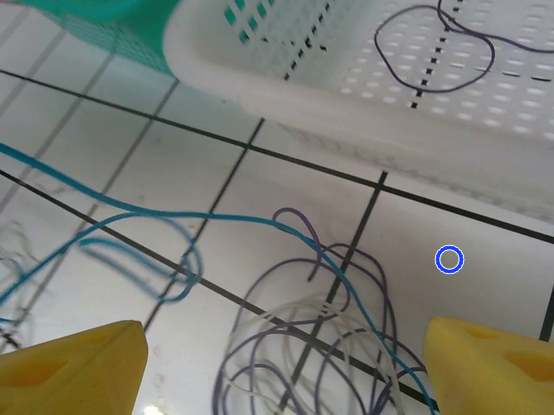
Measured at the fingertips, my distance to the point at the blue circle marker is 13.0 centimetres.
